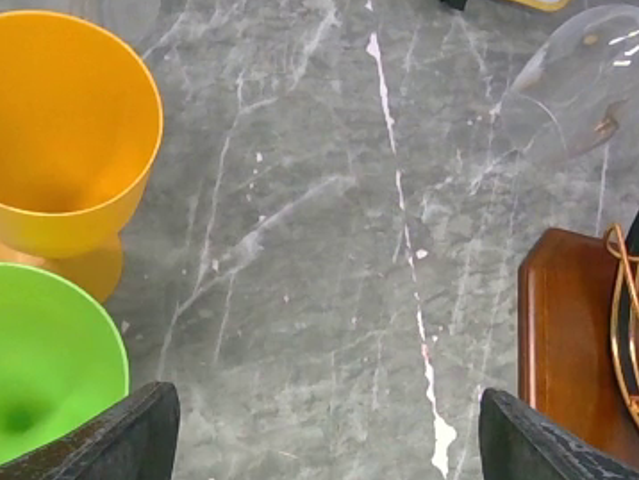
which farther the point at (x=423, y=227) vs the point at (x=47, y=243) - The point at (x=423, y=227).
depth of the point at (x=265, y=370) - 42.1 centimeters.
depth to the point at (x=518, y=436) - 11.6 centimeters.
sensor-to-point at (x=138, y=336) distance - 40.4 centimeters.
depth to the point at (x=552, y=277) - 49.8 centimeters.
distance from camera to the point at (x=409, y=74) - 53.8 centimeters.
